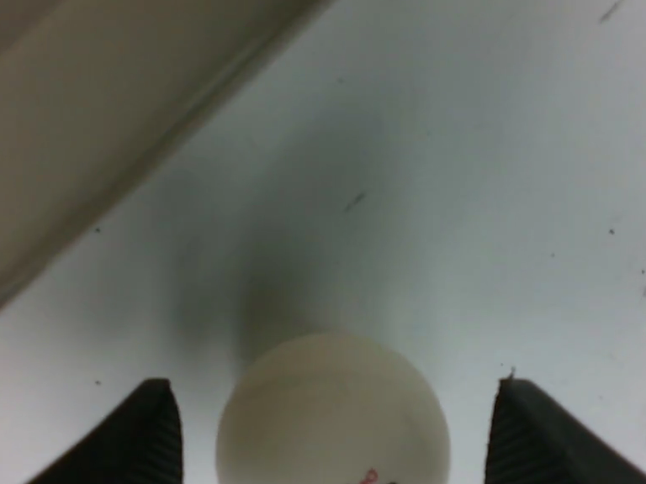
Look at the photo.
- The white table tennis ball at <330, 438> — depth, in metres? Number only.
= 0.112
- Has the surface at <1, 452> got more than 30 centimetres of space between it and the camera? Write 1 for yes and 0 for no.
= 0
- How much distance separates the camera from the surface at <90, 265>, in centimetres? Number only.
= 14.6
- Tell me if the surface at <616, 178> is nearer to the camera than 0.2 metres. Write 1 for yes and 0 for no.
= 1
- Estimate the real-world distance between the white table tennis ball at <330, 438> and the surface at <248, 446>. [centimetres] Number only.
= 1.4
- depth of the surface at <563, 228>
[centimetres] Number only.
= 15.7
